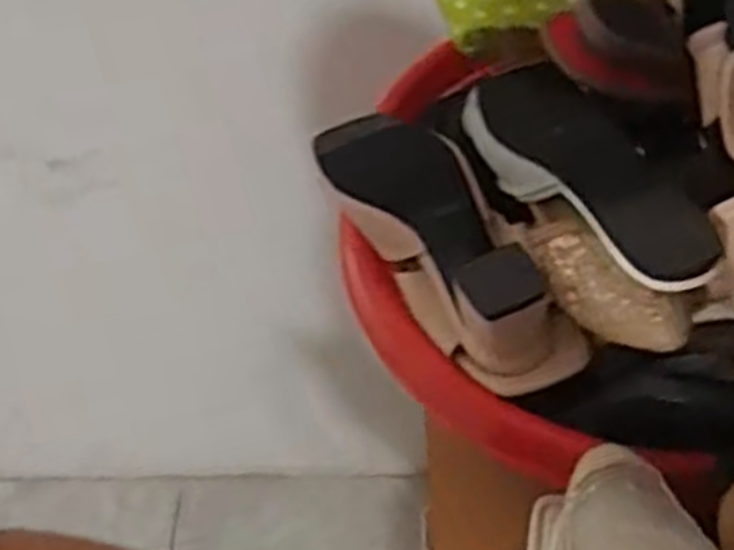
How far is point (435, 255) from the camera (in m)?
0.649
